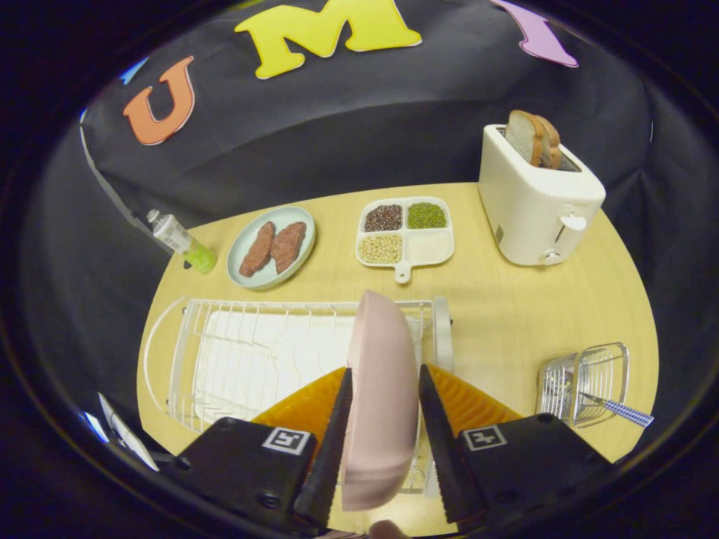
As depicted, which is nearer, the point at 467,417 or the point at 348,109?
the point at 467,417

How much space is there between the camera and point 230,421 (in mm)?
65

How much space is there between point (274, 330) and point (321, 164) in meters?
0.43

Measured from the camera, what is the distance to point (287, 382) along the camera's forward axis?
0.939 feet

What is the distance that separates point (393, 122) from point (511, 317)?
0.47 metres

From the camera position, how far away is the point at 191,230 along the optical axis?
67.5 centimetres

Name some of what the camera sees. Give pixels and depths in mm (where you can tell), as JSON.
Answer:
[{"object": "small bottle", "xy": [180, 239]}, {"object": "spoon", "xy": [622, 409]}, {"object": "white toaster", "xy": [535, 202], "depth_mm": 208}, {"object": "pink plate", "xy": [382, 374]}, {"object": "white wire dish rack", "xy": [236, 352]}, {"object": "small wire basket", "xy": [584, 382]}]

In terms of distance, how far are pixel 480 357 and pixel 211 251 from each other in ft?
1.94

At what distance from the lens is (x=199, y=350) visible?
13.79 inches

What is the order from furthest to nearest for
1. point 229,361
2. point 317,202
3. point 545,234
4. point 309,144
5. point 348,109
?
point 317,202 → point 309,144 → point 348,109 → point 229,361 → point 545,234

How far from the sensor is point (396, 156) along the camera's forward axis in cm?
48.6

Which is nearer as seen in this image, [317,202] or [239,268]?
[239,268]

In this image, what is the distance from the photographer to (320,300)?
370mm

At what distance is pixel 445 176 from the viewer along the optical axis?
0.51m

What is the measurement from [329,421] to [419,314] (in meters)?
0.24

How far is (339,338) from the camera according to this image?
1.021 feet

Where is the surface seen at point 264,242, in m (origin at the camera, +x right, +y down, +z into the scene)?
(-0.199, -0.066, 0.475)

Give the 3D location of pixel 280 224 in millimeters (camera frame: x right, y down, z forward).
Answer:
(-177, -113, 510)
